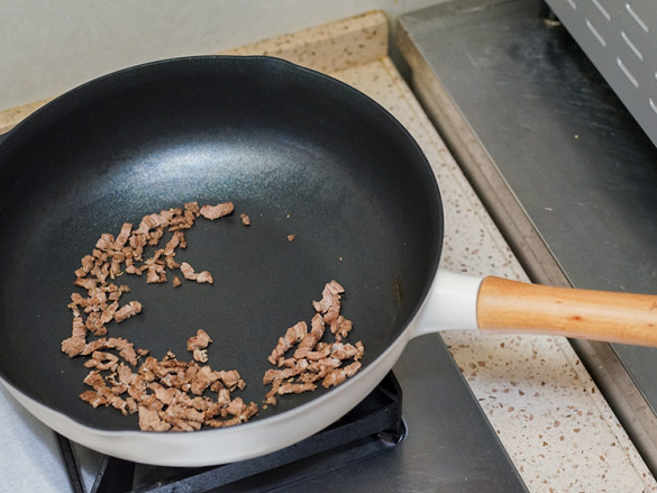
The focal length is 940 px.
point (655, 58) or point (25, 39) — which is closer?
point (655, 58)

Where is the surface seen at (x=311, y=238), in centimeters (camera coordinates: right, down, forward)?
(-1, -1, 80)

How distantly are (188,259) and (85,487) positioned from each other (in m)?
0.21

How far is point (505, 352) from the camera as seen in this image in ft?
2.51

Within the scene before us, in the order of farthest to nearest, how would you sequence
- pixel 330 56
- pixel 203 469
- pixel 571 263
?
pixel 330 56, pixel 571 263, pixel 203 469

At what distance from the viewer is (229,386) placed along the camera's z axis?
2.29ft

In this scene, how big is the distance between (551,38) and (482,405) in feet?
1.40

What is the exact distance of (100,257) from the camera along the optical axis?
2.60ft

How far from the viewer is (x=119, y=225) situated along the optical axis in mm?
824

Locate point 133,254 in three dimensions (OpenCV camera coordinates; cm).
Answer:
(-16, 1, 80)

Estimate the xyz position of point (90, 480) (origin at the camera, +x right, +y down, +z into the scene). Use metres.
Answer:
(-0.17, 0.17, 0.69)

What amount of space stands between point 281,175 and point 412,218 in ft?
0.49

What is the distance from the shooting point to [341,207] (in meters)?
0.82

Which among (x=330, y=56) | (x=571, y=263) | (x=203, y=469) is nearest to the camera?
(x=203, y=469)

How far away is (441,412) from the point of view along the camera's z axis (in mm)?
716

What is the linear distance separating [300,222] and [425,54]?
0.85 ft

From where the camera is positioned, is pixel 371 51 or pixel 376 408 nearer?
pixel 376 408

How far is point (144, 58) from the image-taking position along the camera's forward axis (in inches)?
37.9

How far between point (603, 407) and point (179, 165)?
16.7 inches

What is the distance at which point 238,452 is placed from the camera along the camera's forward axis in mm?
579

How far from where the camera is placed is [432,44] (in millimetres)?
967

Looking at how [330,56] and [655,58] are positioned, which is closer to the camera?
[655,58]

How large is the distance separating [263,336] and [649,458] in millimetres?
314
